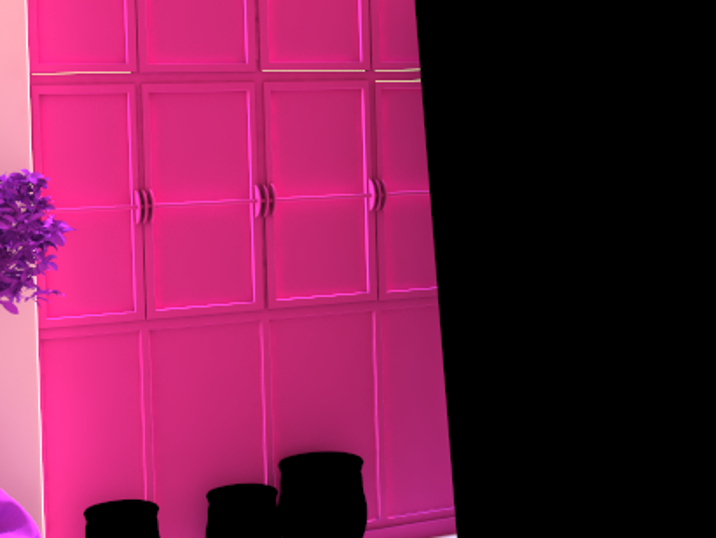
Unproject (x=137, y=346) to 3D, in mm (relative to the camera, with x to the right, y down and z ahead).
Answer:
(-533, 185, 3778)

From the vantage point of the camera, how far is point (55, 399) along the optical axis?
12.2 ft

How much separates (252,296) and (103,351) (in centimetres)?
39

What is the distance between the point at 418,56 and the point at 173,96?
68 cm

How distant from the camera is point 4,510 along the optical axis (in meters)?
3.12

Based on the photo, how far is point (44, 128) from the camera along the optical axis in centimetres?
364

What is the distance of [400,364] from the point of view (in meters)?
4.08

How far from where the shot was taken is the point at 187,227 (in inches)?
150

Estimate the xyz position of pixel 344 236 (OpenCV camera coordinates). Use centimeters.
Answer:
(-3, -8, 398)

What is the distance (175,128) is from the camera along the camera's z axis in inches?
149

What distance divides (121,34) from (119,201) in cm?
40

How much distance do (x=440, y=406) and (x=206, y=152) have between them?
3.08 ft

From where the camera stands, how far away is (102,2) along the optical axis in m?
3.68

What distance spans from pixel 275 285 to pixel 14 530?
3.37ft

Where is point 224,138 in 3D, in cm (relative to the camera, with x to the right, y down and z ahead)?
(-33, -32, 383)

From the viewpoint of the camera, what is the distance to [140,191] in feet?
12.3

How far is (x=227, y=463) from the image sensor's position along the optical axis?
12.8 feet

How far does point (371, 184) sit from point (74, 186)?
0.76 m
